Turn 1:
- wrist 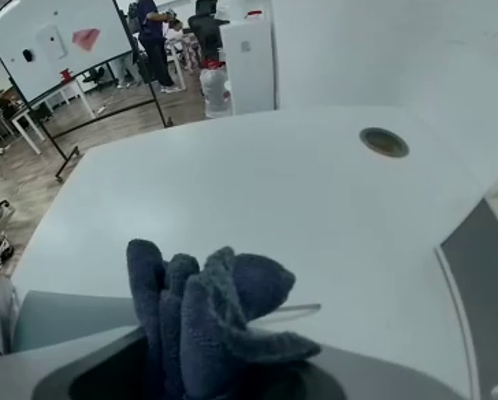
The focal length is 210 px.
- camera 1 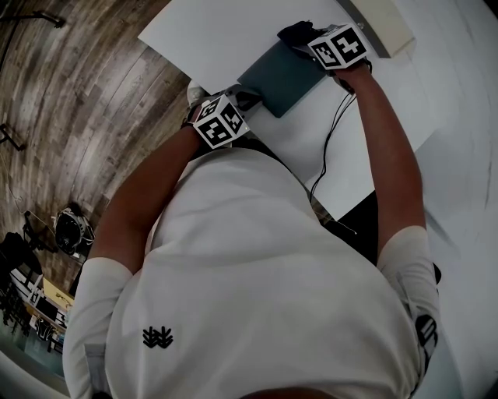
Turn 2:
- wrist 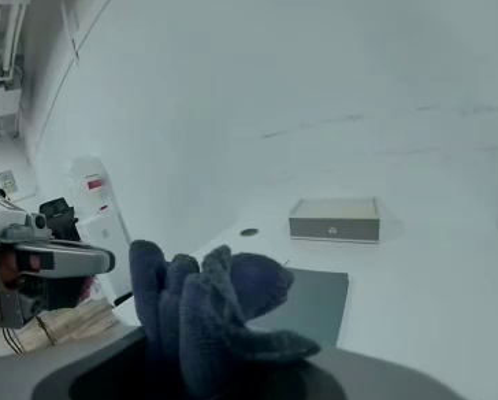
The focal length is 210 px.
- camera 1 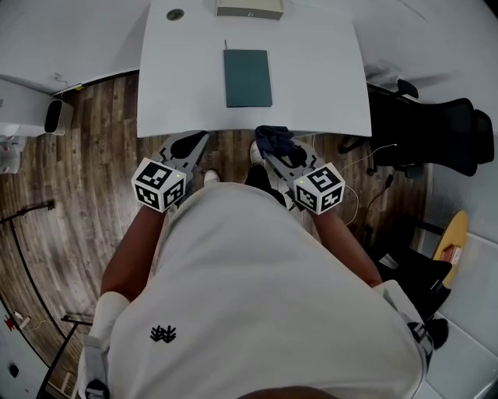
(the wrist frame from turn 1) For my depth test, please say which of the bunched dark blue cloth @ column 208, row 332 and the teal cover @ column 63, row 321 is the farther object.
the teal cover
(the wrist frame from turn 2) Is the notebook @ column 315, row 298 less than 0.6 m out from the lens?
yep
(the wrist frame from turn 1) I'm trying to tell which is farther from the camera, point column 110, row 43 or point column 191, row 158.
point column 110, row 43
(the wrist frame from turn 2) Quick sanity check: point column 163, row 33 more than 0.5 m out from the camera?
yep
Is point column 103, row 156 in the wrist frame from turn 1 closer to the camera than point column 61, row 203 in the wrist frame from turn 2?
yep
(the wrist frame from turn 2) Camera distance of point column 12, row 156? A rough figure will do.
~2.46 m
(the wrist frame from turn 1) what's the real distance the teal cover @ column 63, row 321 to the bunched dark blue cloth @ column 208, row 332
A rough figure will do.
~0.15 m
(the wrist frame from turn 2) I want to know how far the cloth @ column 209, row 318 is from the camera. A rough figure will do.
~0.07 m
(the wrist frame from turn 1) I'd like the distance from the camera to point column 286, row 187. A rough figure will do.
~0.22 m
